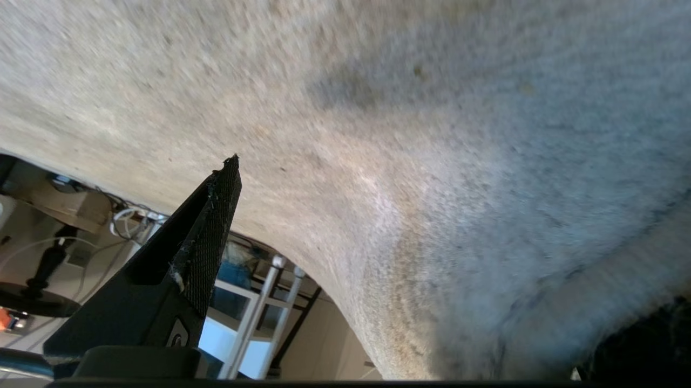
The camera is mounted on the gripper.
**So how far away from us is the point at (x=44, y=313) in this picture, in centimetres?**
Approximately 159 centimeters.

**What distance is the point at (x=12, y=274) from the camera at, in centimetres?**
It's 153 centimeters away.

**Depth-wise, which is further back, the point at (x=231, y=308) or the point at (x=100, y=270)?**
I think the point at (x=100, y=270).

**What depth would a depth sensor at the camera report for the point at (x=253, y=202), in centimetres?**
It's roughly 39 centimeters from the lens.

